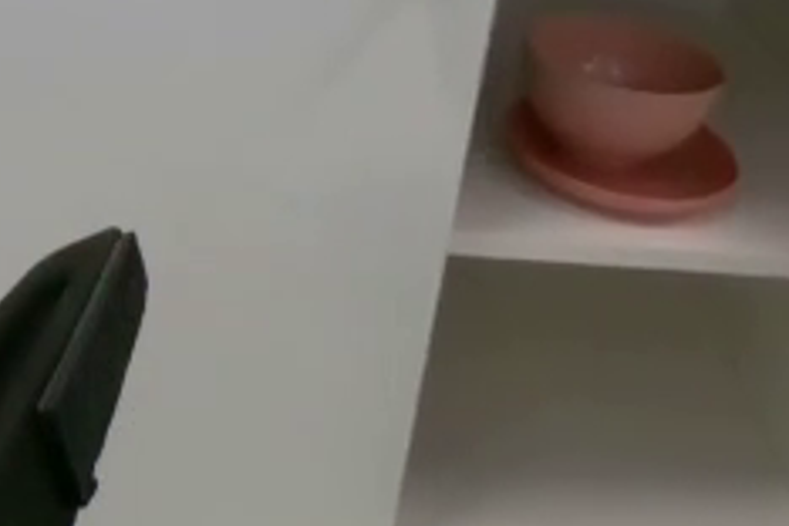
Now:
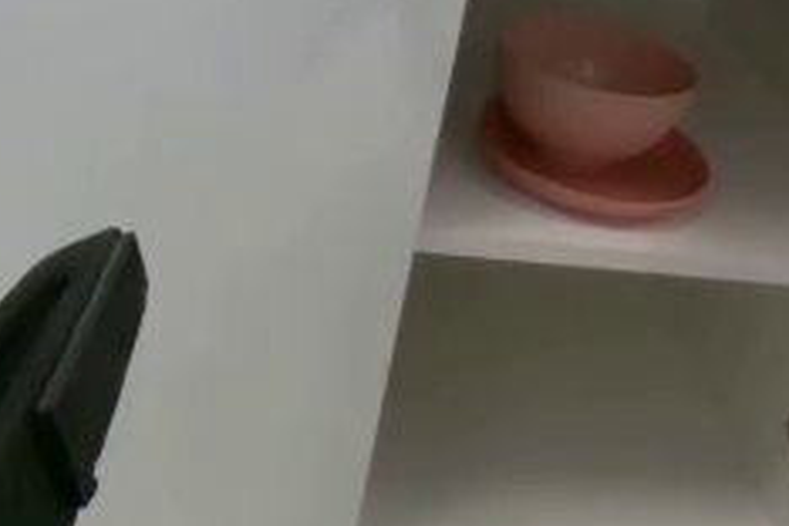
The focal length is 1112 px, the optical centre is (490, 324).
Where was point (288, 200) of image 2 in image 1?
[319, 207]
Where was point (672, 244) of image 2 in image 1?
[703, 242]
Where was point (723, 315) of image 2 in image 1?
[753, 312]
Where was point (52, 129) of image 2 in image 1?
[85, 141]
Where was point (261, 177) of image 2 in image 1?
[292, 184]
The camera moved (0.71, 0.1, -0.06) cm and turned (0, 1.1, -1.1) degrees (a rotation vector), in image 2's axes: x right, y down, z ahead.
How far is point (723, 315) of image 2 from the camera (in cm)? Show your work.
In image 1: (753, 312)
Lens distortion: small
Without the rotation = (753, 312) rotated by (0, -1.1, 1.1) degrees = (731, 317)
Shift in x = 731 − 723 = 8 px, too small to triangulate
Estimated depth ≈ 98.4 cm
